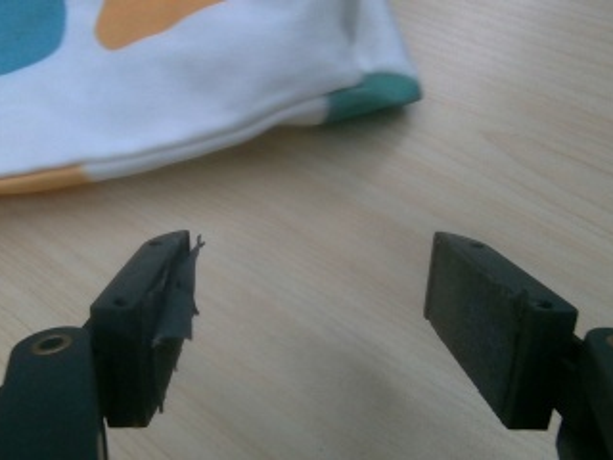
How much distance lies between the point at (113,125) and the point at (566,246), point to point?
1. 0.200 meters
2. 0.358 meters
Answer: 1
Need depth of the point at (113,125) from the camera.
1. 0.185 meters
2. 0.260 meters
3. 0.132 meters
Answer: 1
What distance is the point at (106,165) from the camera at?
1. 0.177 meters
2. 0.254 meters
Answer: 1
Can you estimate how far the point at (4,202) is from the point at (106,165)?
1. 0.014 meters
2. 0.052 meters
3. 0.027 meters
4. 0.102 meters
Answer: 2
what depth is the point at (566,246) at
1. 0.783 meters
2. 0.082 meters
3. 0.369 meters
4. 0.174 meters
Answer: 4
what depth is the point at (4,202) at
1. 0.091 meters
2. 0.179 meters
Answer: 2
At what distance from the camera does the point at (571,173) appear?
1. 0.109 meters
2. 0.063 meters
3. 0.191 meters
Answer: 3
